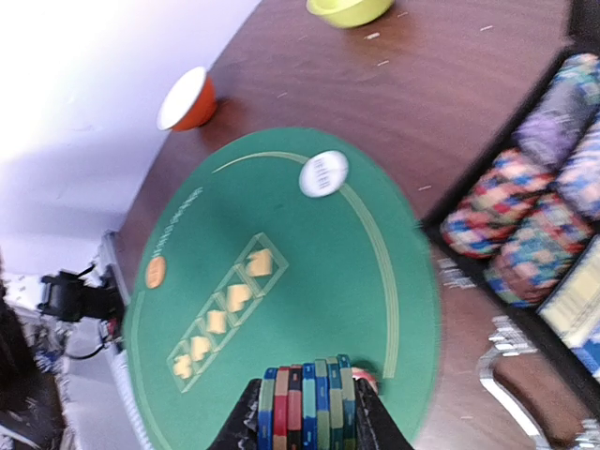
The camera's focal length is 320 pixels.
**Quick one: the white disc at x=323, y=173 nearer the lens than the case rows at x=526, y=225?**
no

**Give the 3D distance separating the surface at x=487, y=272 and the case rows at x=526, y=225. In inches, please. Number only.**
1.5

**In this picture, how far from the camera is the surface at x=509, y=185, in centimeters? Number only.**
17.5

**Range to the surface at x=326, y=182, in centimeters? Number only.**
30.7

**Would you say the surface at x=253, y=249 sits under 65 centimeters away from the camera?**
yes

